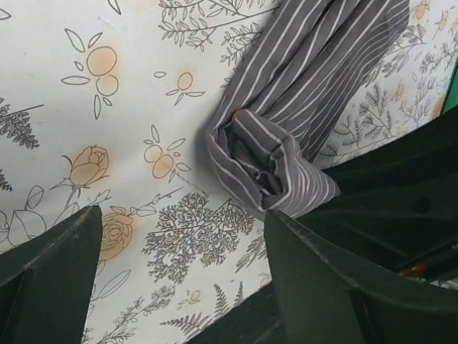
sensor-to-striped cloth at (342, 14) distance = 21.2 cm
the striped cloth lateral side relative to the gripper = right
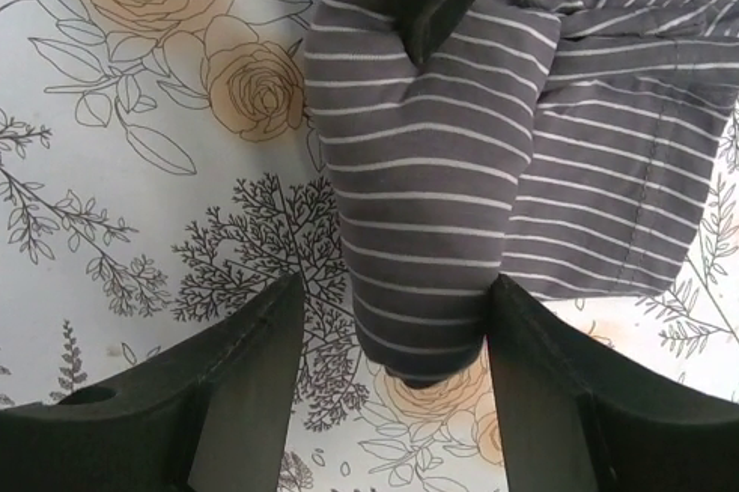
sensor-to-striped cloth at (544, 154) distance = 16.5 cm
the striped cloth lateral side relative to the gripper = right
